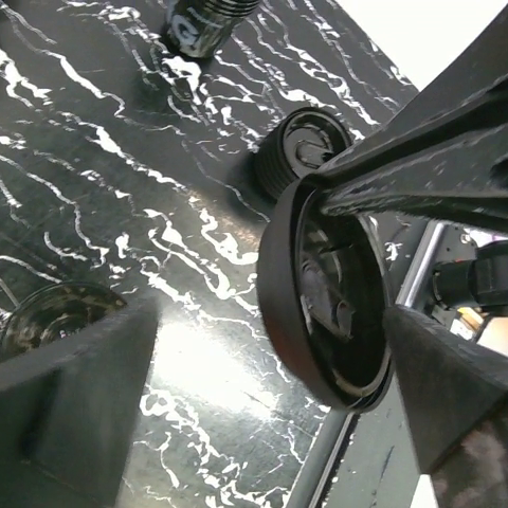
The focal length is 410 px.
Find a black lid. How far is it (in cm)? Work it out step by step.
Position in the image: (309, 138)
Edges: (256, 175), (335, 119)
Span in pixels = sqrt((335 - 256)**2 + (175 - 119)**2) = 97 px
Actual span ~ 10.4 cm
Depth = focal length * actual span / span in pixels = 410 * 10.4 / 97 = 44.0 cm
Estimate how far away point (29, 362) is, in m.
0.086
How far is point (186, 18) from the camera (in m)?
0.393
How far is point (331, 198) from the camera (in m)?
0.152
